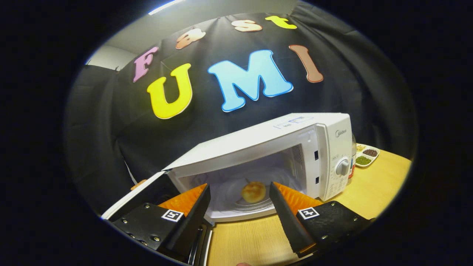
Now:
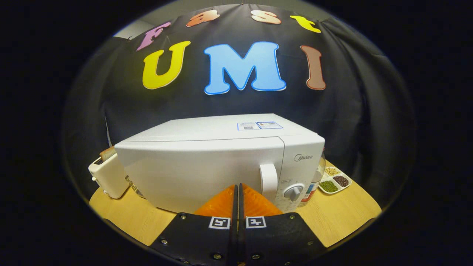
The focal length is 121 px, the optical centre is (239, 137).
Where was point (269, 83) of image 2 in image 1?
[278, 87]
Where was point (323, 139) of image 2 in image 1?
[348, 115]
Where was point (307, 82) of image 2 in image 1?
[307, 77]
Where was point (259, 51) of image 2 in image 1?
[258, 60]
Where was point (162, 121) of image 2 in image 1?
[188, 146]
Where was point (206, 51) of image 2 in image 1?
[210, 70]
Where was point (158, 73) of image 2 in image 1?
[168, 101]
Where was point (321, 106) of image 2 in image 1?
[327, 96]
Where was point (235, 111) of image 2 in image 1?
[258, 120]
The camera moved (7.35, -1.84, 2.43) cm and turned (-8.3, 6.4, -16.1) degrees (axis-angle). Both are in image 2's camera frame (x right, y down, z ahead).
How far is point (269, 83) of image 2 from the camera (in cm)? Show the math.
In image 1: (278, 87)
Lens distortion: too large to triangulate
Estimated depth ≈ 45.8 cm
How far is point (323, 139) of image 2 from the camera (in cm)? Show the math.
In image 1: (348, 115)
Lens distortion: too large to triangulate
Estimated depth ≈ 15.0 cm
